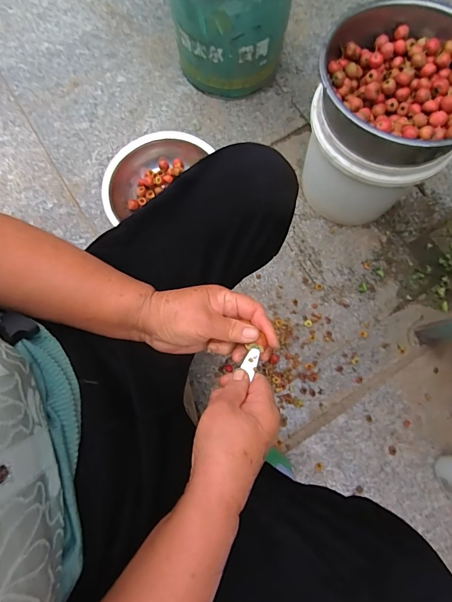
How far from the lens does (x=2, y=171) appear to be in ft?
3.048

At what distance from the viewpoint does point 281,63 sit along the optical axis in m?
0.985

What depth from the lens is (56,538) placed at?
0.272 metres

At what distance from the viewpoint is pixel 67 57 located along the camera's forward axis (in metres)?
1.001

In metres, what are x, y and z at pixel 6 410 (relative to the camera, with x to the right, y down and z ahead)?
(-0.144, 0.071, 0.249)

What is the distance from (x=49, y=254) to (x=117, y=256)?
0.280 ft

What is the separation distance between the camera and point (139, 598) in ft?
0.871

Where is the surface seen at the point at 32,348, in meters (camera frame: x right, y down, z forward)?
(-0.175, 0.042, 0.340)

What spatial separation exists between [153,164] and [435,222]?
0.684 m

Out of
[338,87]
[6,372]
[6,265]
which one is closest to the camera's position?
[6,372]

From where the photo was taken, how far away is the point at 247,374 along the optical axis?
375mm

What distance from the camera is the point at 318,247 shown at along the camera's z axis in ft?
2.822

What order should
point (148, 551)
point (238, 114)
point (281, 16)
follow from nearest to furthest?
point (148, 551)
point (281, 16)
point (238, 114)

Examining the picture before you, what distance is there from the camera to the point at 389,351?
797 millimetres

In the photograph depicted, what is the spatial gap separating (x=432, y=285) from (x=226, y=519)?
0.743m

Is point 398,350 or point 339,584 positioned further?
point 398,350

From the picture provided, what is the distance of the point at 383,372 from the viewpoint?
31.08 inches

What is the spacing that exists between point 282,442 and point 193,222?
0.530m

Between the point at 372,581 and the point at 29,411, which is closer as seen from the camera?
the point at 29,411

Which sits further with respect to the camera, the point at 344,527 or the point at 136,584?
the point at 344,527

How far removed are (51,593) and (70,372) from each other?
16.0 centimetres

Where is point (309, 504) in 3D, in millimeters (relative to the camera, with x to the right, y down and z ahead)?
(88, 211, 393)

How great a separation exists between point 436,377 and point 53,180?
0.996 meters
